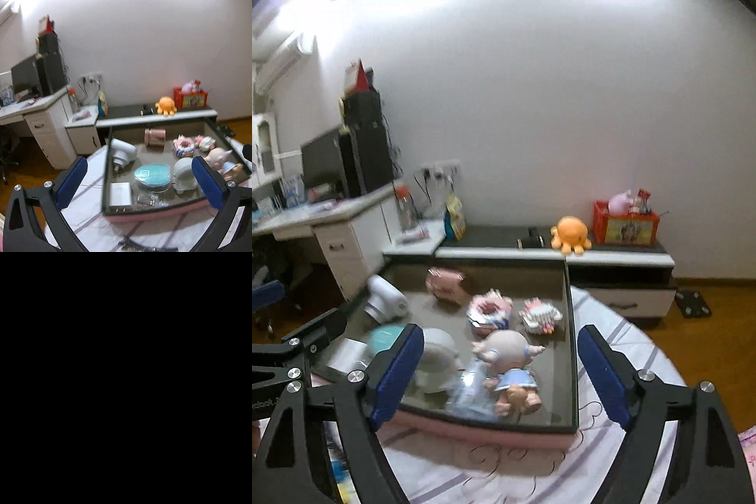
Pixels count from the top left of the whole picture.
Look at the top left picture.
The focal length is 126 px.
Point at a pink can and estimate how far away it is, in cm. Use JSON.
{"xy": [154, 138], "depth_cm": 30.9}
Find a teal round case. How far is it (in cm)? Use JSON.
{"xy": [152, 173], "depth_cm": 22.0}
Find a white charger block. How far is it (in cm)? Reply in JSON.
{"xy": [120, 193], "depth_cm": 19.6}
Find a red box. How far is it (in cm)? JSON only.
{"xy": [190, 98], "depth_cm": 114.7}
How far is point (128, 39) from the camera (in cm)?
102.3
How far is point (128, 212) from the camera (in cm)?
14.2
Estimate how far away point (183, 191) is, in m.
0.199
